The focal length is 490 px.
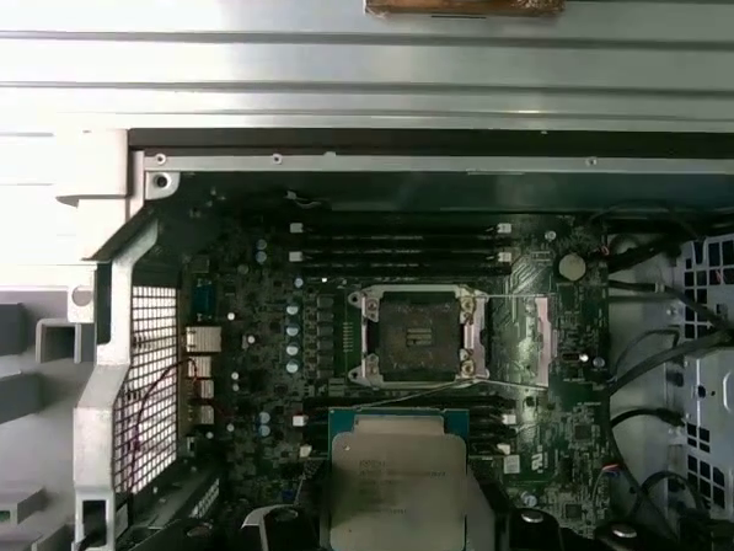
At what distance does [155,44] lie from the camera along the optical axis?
0.38 meters

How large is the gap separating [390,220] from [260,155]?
16.2 centimetres

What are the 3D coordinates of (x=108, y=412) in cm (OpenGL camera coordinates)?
(-10.8, -5.8, -20.2)

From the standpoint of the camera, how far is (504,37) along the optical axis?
392 mm

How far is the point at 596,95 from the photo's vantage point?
391 millimetres

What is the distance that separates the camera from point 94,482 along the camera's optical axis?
0.20 meters

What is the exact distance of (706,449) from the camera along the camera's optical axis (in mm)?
344

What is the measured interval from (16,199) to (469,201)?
1.126 feet

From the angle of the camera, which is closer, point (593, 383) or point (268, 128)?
point (268, 128)

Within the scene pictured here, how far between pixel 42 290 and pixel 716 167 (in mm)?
435

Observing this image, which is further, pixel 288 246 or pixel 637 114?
pixel 637 114

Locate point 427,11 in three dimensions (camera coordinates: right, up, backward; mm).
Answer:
(48, 208, -387)

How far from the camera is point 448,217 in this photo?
36.0 centimetres

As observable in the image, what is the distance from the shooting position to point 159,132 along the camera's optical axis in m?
0.21

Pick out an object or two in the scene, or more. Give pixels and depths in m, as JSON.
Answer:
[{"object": "open motherboard socket", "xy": [417, 336], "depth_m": 0.356}, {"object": "cpu", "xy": [396, 497], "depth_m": 0.150}]

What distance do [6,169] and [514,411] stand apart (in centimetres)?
42.8

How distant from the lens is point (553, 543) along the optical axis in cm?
9.8

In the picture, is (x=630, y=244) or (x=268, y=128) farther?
(x=630, y=244)
